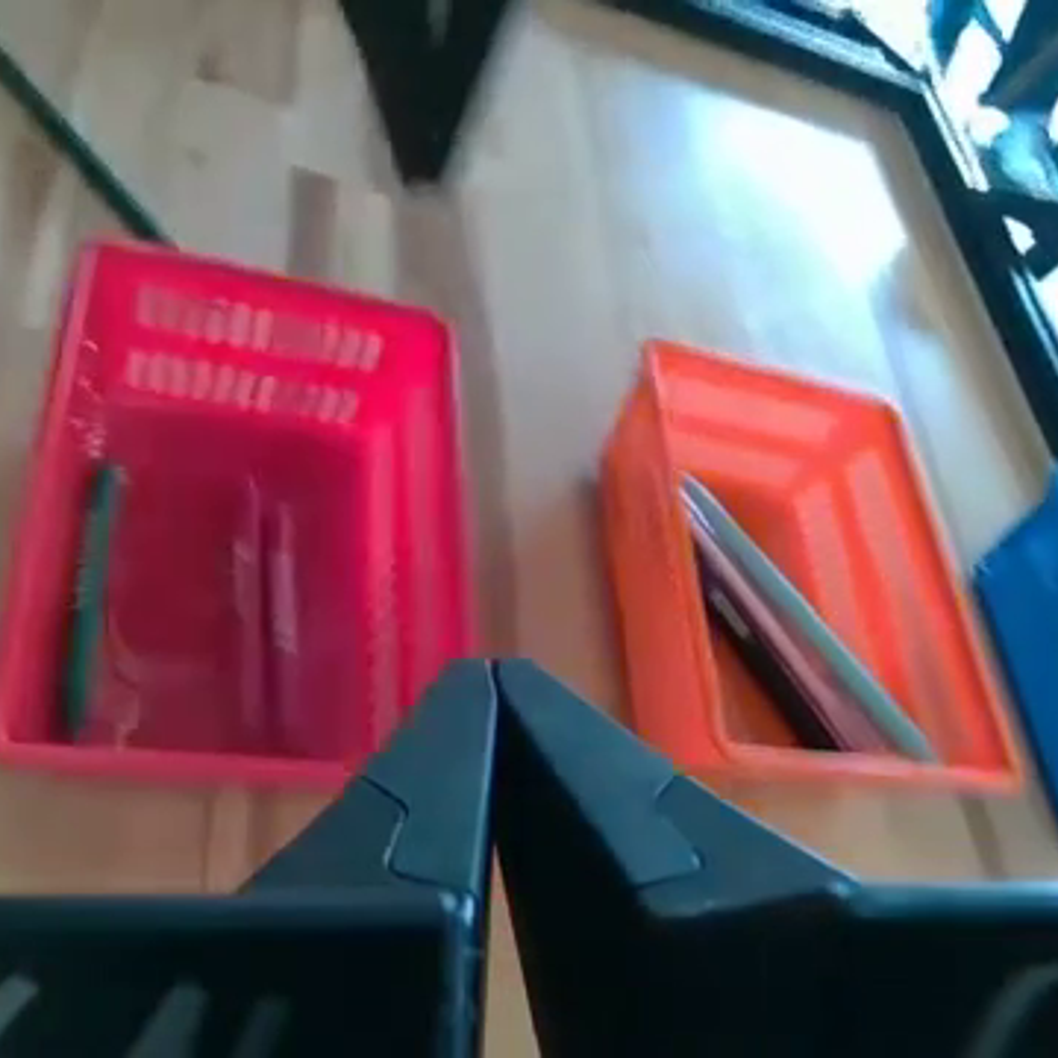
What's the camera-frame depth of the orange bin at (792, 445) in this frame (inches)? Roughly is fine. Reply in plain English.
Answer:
The camera is separated from the orange bin at (792, 445) by 15 inches.
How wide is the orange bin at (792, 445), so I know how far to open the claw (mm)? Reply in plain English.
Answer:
In reality, the orange bin at (792, 445) is 117 millimetres wide.
